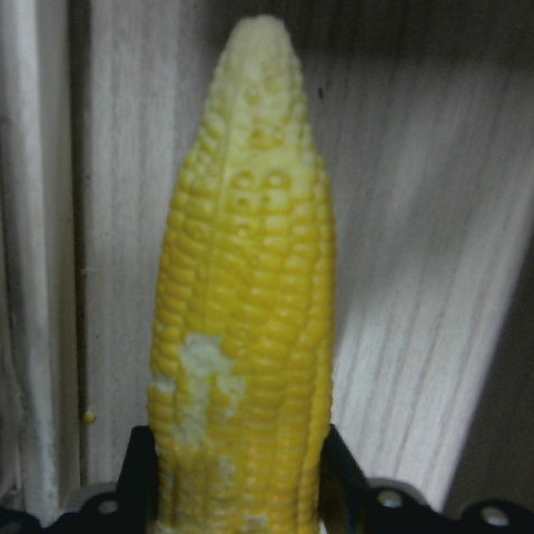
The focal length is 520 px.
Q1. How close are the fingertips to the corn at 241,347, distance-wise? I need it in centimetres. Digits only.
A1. 5.8

